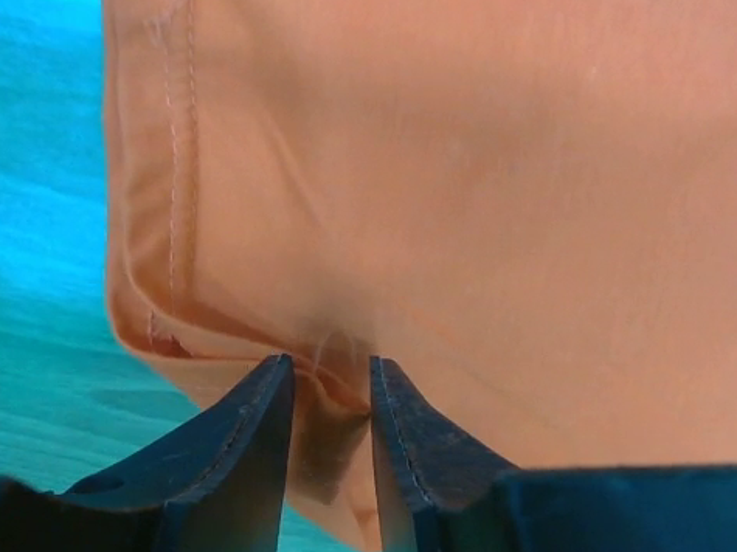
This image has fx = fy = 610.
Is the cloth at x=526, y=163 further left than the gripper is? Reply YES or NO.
NO.
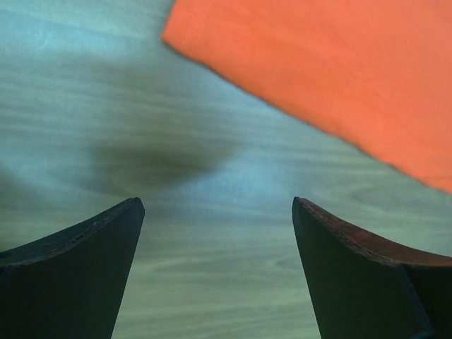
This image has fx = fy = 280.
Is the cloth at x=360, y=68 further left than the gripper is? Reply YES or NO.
NO.
